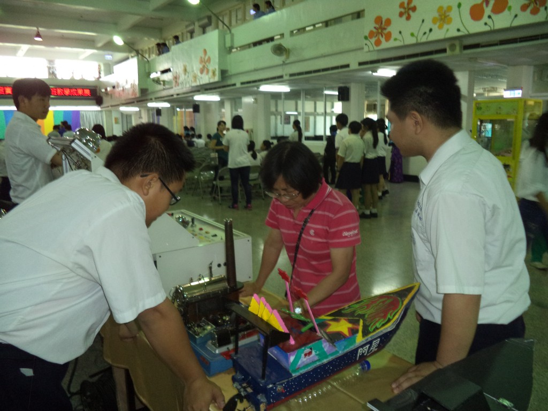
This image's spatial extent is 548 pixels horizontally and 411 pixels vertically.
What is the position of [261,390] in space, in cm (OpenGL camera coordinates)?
(-3, -43, -93)

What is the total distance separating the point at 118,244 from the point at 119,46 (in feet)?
59.9

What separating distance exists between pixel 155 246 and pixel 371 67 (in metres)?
5.86

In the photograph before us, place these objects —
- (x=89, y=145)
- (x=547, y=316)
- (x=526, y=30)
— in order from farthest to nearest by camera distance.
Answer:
(x=526, y=30)
(x=547, y=316)
(x=89, y=145)

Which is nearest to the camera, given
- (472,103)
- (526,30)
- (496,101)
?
(526,30)

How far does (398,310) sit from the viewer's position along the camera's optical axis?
1.07 m

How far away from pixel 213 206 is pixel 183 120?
445 inches

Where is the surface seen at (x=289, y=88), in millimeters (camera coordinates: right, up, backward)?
(411, 3047, -10414)

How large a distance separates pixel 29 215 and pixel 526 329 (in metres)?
3.03

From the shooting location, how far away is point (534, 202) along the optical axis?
320 centimetres

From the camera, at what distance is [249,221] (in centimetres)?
601

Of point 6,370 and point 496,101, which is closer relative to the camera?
point 6,370

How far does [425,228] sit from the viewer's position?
1.00 meters

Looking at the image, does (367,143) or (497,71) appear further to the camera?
(497,71)

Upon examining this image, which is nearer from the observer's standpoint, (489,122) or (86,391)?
(86,391)

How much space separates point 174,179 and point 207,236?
1.05m

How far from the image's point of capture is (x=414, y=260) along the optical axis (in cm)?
114

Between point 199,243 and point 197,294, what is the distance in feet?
2.14

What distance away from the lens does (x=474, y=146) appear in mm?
1034

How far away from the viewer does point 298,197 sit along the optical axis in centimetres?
155

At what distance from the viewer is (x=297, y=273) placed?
1718 mm

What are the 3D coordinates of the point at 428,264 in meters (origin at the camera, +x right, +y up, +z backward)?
(0.41, -0.16, -1.07)

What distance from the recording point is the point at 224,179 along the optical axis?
8.25m
